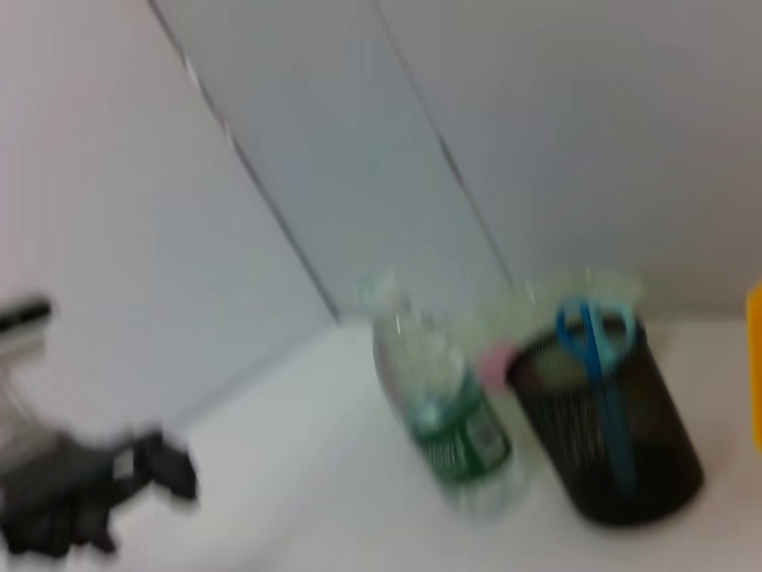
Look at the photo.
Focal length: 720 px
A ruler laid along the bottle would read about 17.4 cm.
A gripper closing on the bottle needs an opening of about 5.5 cm.
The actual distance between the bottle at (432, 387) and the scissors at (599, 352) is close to 10.4 cm.
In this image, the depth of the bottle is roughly 44.9 cm.
